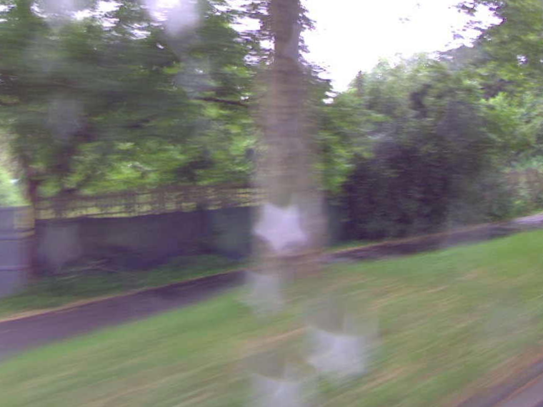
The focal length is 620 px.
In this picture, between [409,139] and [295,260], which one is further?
[409,139]

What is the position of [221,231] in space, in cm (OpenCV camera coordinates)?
(-118, 63, 1452)

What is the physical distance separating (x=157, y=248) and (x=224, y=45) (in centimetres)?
481

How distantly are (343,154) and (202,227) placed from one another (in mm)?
5455

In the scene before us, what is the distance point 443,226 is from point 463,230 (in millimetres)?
836

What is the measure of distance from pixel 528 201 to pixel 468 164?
8068mm

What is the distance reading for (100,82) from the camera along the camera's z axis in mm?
10576

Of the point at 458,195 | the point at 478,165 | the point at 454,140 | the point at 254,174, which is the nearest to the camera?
the point at 454,140

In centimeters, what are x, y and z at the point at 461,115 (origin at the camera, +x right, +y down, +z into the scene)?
(540, -252, 1935)

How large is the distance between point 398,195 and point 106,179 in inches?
365

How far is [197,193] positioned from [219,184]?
75 cm

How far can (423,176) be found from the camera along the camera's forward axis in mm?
21020

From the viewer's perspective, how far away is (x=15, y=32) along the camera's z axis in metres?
10.0

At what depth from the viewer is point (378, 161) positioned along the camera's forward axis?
19.7 meters

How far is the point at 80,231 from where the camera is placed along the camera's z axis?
12.6 meters

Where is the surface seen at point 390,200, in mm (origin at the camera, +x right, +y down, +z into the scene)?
(3440, -113, 19632)

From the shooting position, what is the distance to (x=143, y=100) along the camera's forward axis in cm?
1091

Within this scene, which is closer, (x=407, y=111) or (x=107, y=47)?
(x=107, y=47)

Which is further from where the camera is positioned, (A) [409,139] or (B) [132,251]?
(A) [409,139]

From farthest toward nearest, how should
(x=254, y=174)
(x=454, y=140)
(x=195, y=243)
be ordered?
(x=254, y=174)
(x=454, y=140)
(x=195, y=243)

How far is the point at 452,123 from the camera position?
19.1 meters

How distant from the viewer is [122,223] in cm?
1334

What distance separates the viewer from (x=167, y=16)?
11334 millimetres
